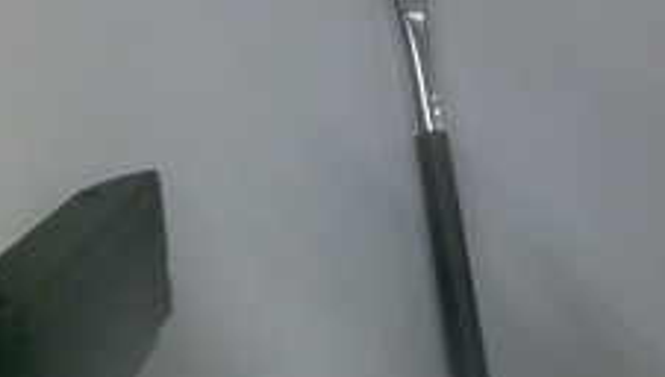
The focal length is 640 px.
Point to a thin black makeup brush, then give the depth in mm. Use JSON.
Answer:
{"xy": [442, 251], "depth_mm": 134}

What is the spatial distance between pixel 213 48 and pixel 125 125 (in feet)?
0.096

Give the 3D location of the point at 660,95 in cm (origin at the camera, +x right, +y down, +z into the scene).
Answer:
(7.7, -2.2, 14.3)

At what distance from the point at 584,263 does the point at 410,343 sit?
40 mm

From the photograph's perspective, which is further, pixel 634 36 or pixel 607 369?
pixel 634 36

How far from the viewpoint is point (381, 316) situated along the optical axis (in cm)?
13.4

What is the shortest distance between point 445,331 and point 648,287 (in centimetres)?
4.3

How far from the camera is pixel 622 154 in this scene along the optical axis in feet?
0.457

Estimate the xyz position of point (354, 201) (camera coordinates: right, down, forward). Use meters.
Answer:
(0.005, 0.003, 0.144)

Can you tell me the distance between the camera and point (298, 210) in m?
0.146

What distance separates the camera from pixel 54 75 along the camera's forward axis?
0.555ft

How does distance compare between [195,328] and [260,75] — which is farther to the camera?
[260,75]

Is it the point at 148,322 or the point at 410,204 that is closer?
the point at 148,322

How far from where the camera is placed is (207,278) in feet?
0.469

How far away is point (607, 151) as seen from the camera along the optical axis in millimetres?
140

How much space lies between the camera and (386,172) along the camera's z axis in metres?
0.146

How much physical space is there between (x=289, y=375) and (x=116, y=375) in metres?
0.054

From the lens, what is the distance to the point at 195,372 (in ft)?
0.446
